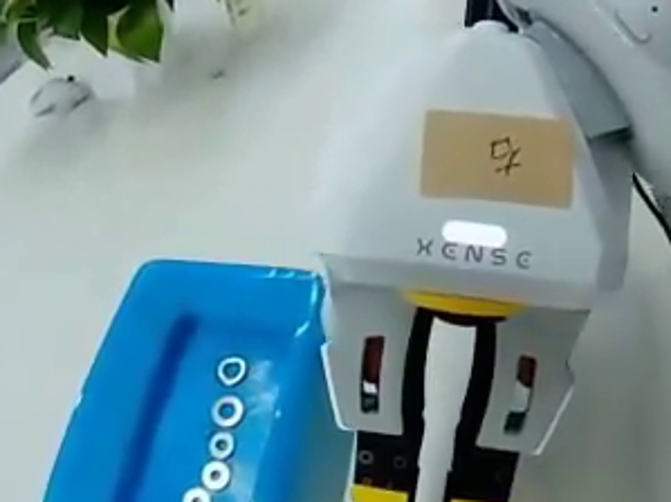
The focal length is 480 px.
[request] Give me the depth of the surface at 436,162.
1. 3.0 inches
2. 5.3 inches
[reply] 1.
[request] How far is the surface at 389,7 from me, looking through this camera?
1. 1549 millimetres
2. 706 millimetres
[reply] 2.
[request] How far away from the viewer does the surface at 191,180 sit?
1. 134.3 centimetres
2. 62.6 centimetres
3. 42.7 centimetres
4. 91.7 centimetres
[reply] 3.
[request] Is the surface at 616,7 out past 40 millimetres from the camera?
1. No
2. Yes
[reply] 2.
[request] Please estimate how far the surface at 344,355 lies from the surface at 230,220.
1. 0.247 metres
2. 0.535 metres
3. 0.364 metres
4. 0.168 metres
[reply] 1.
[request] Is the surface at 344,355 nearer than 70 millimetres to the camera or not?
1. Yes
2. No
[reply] 2.
